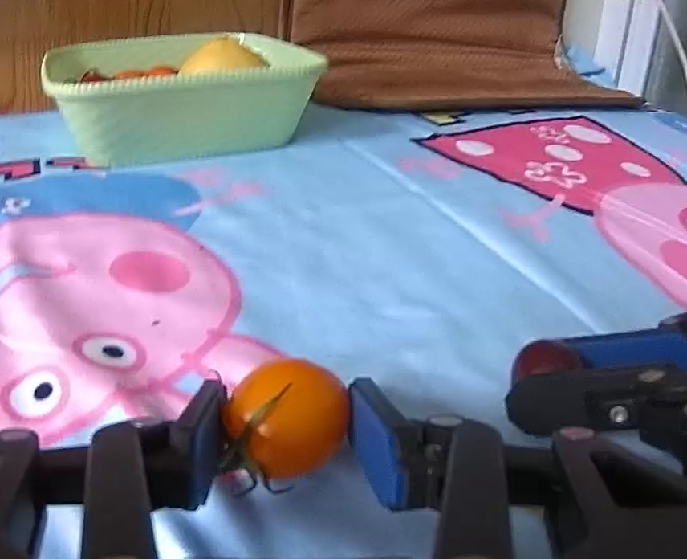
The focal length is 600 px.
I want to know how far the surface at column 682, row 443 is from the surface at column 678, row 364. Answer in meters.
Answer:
That's roughly 0.056 meters.
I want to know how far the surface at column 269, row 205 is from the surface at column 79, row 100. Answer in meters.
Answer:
That's roughly 0.117 meters.
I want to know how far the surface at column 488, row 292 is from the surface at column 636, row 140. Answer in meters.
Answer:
That's roughly 0.311 meters.
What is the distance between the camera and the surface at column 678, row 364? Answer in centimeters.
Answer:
It's about 17.1 centimeters away.
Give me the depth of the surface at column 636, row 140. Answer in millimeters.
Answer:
Roughly 457 millimeters.
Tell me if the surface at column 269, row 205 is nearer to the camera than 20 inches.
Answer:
yes
